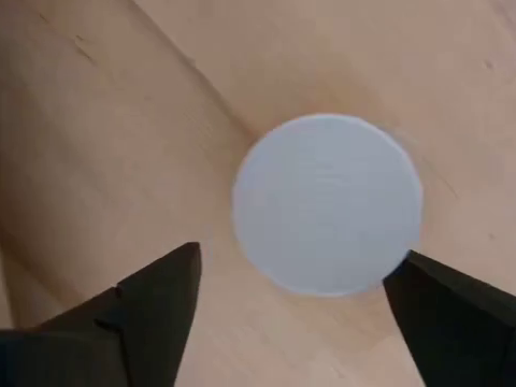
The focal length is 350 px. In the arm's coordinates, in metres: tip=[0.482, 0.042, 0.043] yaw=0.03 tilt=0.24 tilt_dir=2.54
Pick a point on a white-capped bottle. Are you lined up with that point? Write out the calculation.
White-capped bottle: at (328, 204)
Going straight down, the gripper lands at: (296, 254)
Error right in the picture ≈ 0.010 m
Error up in the picture ≈ 0.022 m
Picture right, in the arm's axes = (cos(yaw), sin(yaw)) = (cos(0.03), sin(0.03)) = (1.000, 0.030)
Picture up, in the arm's axes = (-sin(yaw), cos(yaw)) = (-0.030, 1.000)
Move = error right × picture right + error up × picture up = 0.010 × (1.000, 0.030) + 0.022 × (-0.030, 1.000) = (0.009, 0.022) m
New position = tip + move = (0.482, 0.042) + (0.009, 0.022) = (0.491, 0.064) m
Length of the move = √(0.009² + 0.022²) = 0.024 m
Lined up (within 0.02 m)? 0.024 ≥ 0.02, so no
